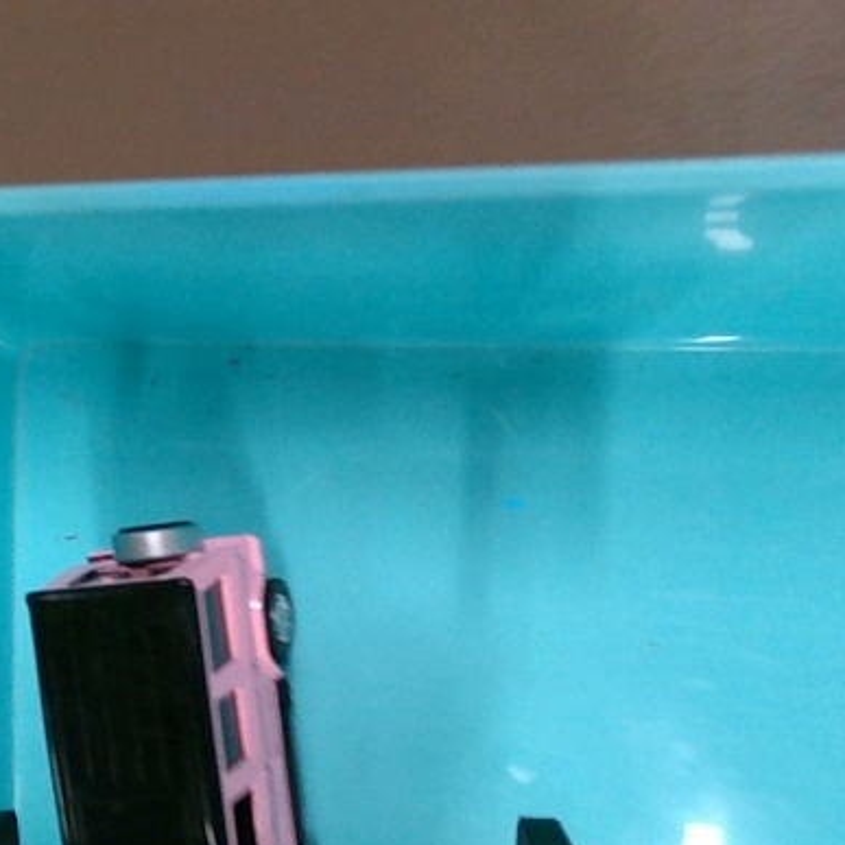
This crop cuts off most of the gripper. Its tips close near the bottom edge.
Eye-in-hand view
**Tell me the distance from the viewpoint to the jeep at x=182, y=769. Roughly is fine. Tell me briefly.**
About 8 inches.

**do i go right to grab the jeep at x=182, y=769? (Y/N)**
N

